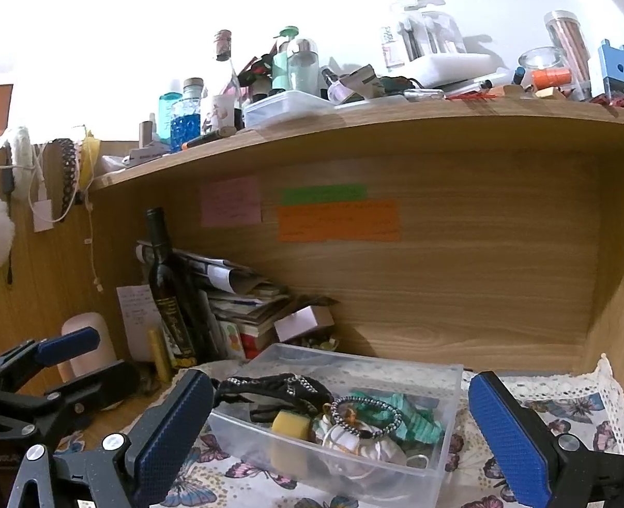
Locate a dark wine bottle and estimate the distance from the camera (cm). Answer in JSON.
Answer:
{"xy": [170, 297], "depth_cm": 42.1}

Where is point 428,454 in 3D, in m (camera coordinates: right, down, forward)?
(0.110, 0.192, 0.248)

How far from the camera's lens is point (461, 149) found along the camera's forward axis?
1.221ft

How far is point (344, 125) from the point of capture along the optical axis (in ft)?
0.810

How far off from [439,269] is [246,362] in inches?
12.09

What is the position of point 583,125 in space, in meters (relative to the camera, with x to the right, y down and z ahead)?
(0.215, -0.115, 0.174)

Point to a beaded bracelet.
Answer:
[366, 408]

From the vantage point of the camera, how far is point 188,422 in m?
0.084

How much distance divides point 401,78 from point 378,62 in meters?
0.190

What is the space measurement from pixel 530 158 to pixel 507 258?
0.146 meters

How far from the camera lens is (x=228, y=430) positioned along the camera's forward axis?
0.281m

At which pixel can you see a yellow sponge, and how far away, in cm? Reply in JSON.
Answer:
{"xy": [290, 429], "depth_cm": 26.2}

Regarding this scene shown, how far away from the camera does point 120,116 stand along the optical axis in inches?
26.27

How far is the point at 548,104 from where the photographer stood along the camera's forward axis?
17.3 cm

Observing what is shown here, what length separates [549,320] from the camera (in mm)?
370

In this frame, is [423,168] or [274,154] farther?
[423,168]

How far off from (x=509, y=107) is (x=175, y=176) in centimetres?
43.3

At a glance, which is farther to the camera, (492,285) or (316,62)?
(492,285)

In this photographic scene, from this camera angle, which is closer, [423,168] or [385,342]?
[423,168]

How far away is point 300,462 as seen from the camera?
24.3 cm

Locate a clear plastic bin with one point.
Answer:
(438, 465)
